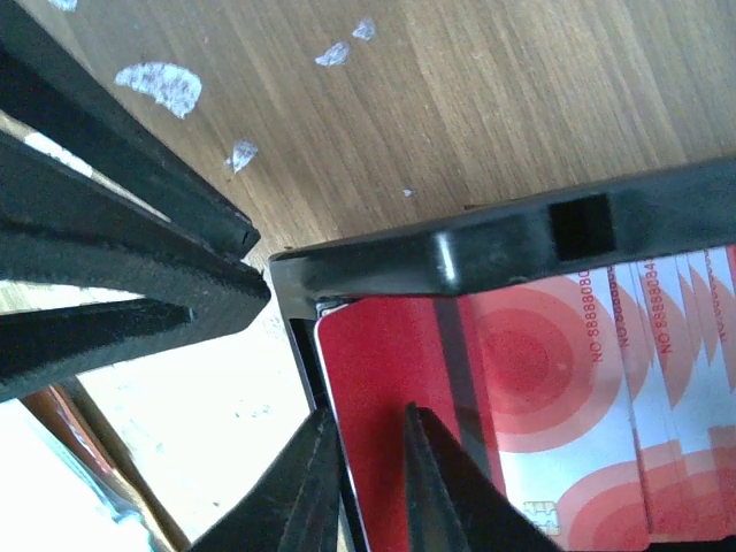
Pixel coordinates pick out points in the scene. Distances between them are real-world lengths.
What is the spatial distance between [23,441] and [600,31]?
0.227 meters

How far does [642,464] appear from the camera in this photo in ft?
0.404

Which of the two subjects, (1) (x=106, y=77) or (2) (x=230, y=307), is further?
(1) (x=106, y=77)

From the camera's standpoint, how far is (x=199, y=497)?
0.155m

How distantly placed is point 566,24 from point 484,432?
11.4cm

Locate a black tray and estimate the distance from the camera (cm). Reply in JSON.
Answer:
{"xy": [483, 247], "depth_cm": 5.3}

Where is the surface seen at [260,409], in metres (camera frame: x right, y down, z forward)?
(-0.036, 0.043, 0.147)

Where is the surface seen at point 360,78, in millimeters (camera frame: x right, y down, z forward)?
(-3, -56, 127)

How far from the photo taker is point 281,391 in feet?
0.475

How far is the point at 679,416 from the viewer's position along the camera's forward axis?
121 millimetres

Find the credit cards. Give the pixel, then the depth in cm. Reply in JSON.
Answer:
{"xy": [541, 380], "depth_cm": 12.5}

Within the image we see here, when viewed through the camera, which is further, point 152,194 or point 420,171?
point 420,171

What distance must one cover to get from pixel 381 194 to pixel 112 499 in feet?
0.470

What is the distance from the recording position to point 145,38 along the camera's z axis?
0.132m

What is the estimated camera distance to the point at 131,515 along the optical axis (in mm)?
159

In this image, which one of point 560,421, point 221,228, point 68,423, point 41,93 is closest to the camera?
point 41,93

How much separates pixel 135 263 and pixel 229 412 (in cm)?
9.6

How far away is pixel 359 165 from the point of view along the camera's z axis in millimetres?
131

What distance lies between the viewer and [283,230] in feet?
0.447
